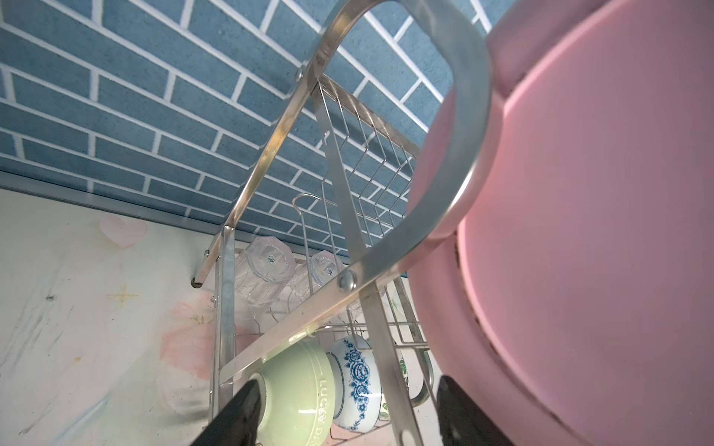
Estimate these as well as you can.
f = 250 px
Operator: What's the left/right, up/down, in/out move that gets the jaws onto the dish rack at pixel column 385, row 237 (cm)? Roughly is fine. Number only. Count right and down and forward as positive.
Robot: [+2, -5, +3]
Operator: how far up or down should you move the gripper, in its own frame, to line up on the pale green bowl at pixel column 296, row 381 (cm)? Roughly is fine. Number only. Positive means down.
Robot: +15
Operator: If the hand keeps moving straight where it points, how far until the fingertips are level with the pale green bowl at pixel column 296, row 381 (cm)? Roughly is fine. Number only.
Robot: 11
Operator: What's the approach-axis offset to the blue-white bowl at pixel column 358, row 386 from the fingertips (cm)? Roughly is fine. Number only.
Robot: 14
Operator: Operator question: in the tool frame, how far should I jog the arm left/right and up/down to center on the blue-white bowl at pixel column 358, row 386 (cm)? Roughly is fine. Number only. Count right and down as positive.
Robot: [+2, +20]
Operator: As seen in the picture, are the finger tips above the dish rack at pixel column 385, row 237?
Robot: no
